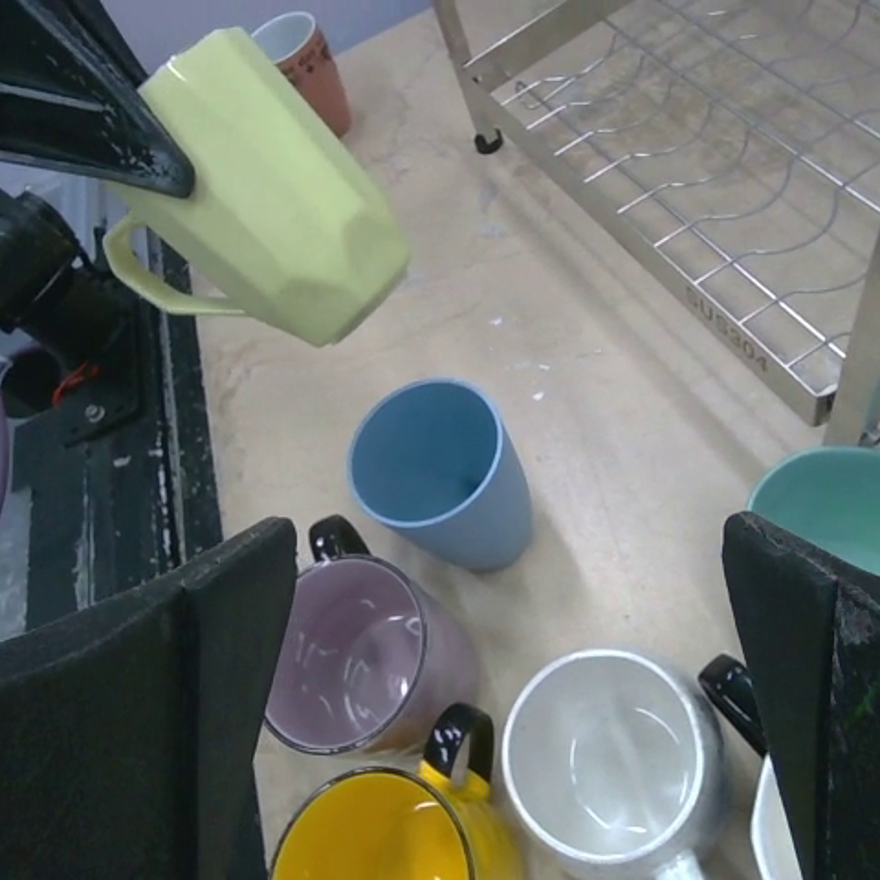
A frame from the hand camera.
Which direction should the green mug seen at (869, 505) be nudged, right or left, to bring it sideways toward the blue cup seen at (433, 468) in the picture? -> Left.
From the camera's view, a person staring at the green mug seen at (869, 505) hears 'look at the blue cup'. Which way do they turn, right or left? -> Left.
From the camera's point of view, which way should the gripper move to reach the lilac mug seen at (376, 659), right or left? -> Left.
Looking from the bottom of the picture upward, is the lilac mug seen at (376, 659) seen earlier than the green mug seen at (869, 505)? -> Yes.
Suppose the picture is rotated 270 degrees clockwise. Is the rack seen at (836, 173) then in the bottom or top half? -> Top.
